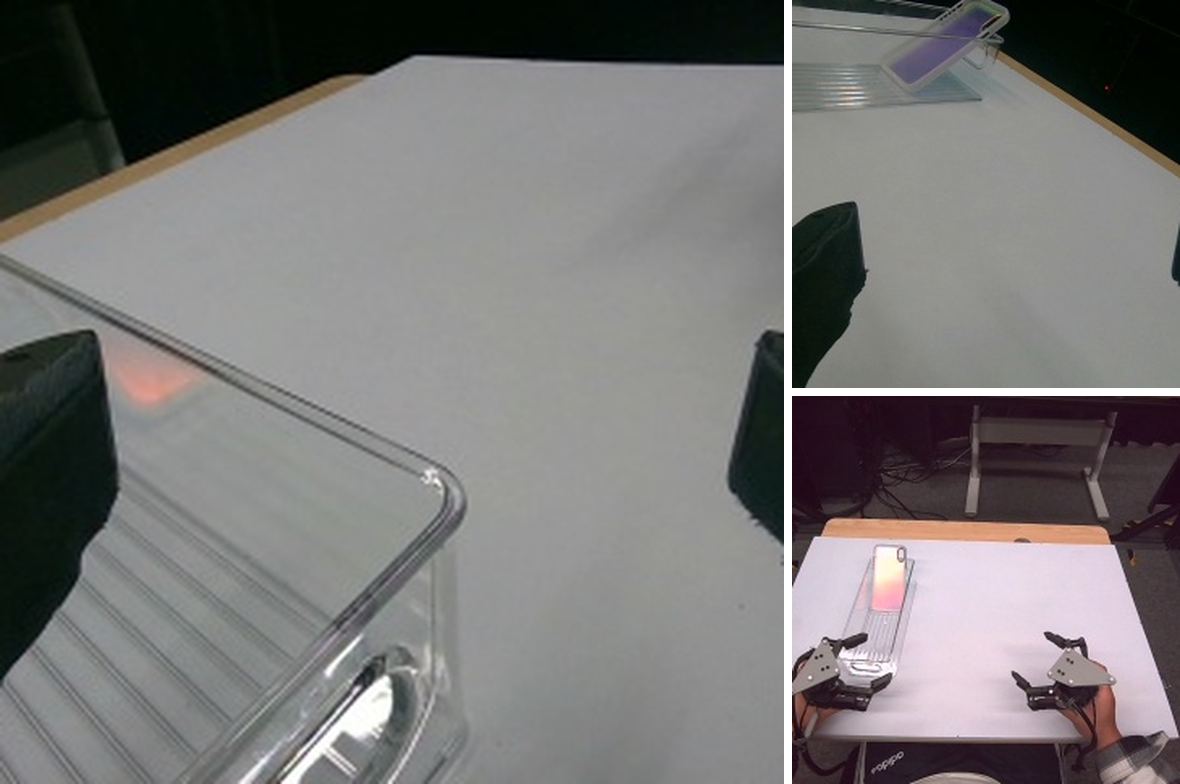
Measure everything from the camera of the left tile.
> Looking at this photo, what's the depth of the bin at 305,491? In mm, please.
225 mm.
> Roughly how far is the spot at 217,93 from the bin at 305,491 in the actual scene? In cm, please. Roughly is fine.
247 cm.
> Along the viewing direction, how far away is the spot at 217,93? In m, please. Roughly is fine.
2.39 m.
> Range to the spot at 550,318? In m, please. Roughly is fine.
0.29 m.
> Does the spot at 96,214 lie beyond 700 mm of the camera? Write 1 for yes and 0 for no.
0
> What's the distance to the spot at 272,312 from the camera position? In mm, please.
321 mm.
